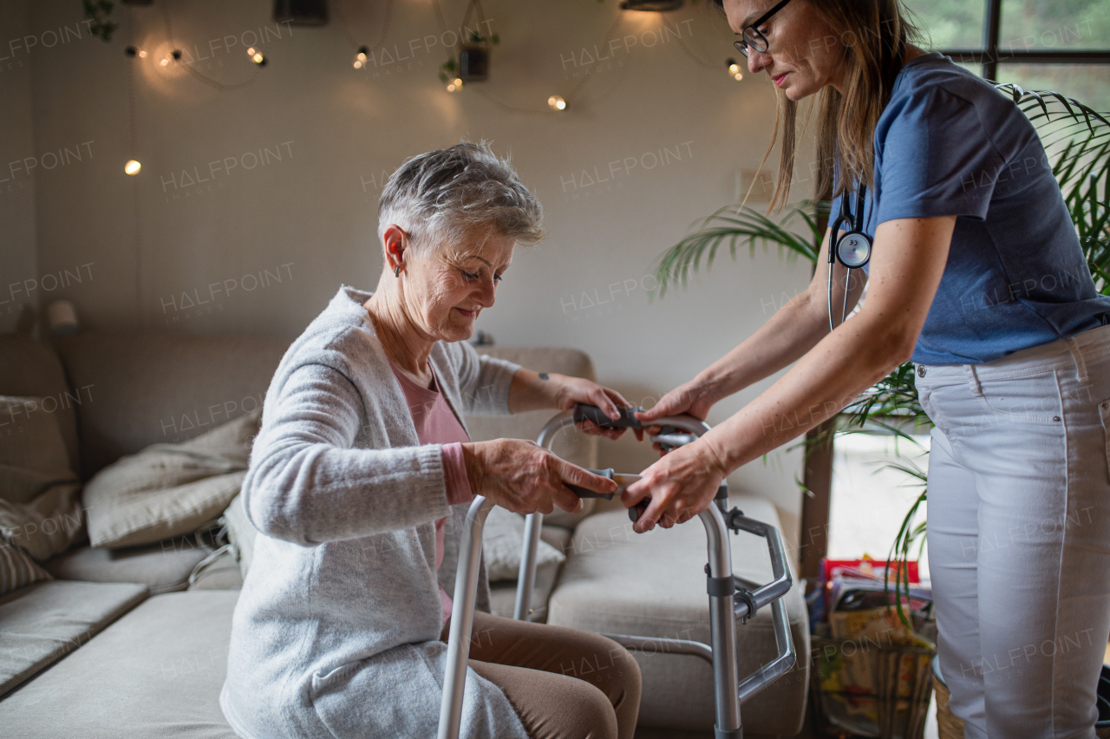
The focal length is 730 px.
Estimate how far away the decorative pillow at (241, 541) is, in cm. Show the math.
Endpoints: (240, 494), (245, 577)
Physical span ≈ 22.4 cm
Span in the image = √((245 − 240)² + (577 − 494)²) = 83 px
Depth = focal length × physical span / span in the image = 730 × 22.4 / 83 = 197.0 cm
